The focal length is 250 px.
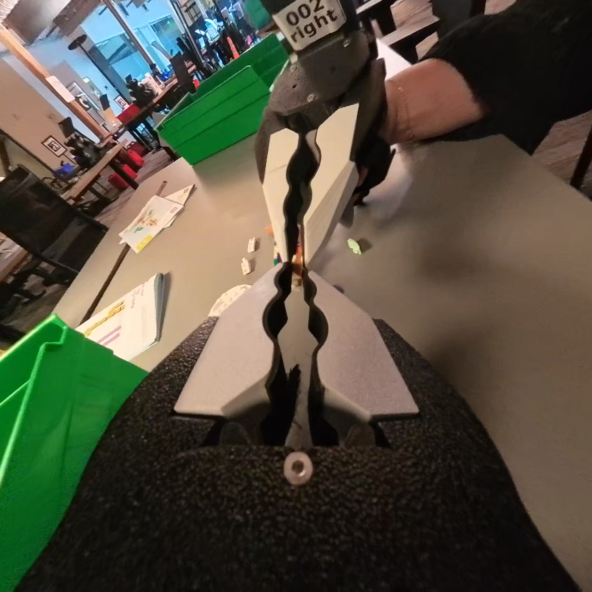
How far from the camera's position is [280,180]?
161 mm

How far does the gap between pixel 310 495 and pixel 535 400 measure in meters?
0.135

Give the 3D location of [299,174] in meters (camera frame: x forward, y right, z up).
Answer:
(0.172, 0.002, 0.084)

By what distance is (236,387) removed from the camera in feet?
0.228

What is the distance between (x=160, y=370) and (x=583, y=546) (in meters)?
0.164

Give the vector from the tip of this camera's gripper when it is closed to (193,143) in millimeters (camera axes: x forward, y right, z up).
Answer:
(438, -245, 346)

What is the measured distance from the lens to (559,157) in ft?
3.382

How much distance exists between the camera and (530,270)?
15.2cm

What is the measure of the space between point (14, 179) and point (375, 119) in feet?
7.566

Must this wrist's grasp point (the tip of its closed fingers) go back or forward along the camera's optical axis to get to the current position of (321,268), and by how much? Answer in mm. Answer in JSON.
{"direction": "forward", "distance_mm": 81}

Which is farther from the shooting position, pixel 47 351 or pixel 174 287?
pixel 174 287

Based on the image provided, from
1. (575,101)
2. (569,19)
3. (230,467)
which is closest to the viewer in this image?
(230,467)

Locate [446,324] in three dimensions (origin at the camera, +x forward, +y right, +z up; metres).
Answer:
(0.157, 0.095, -0.018)

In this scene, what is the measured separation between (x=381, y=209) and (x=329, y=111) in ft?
0.343

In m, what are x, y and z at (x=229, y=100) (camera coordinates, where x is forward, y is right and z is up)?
(0.498, -0.133, 0.391)

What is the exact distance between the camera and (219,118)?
53.2 centimetres

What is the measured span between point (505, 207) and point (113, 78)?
740.6 centimetres

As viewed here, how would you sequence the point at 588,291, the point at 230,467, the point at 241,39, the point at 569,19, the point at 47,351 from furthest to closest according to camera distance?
the point at 241,39
the point at 569,19
the point at 47,351
the point at 588,291
the point at 230,467

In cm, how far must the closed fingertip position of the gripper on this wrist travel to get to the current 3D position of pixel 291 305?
7.6

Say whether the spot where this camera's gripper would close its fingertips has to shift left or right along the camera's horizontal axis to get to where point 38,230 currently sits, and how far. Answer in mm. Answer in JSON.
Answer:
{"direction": "left", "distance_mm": 1683}

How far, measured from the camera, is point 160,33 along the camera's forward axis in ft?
16.115

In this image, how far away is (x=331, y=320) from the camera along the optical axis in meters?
0.094

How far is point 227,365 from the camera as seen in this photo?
7.6 centimetres

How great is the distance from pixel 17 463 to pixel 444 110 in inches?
14.81

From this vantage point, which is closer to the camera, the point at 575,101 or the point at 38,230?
the point at 575,101

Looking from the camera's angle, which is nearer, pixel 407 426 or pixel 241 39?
pixel 407 426

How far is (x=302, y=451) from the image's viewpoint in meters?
0.052
